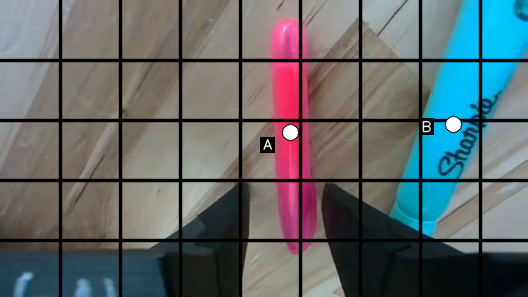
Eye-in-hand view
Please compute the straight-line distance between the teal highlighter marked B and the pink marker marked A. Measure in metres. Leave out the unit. 0.044
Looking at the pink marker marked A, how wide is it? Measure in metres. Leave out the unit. 0.011
